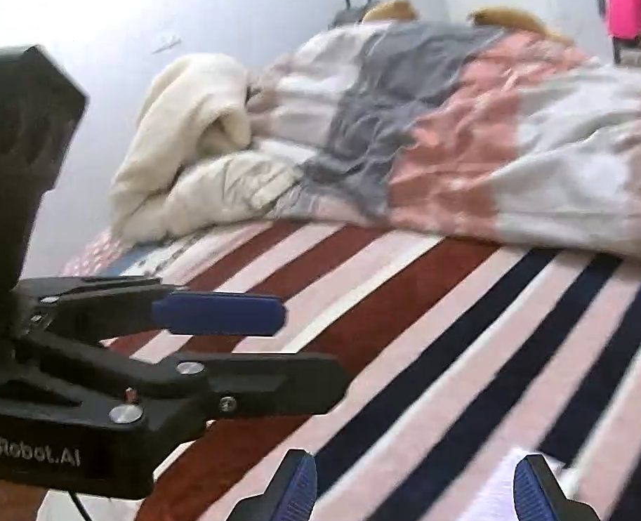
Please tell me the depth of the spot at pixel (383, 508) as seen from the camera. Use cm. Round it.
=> 26 centimeters.
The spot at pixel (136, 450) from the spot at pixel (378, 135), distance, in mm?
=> 598 millimeters.
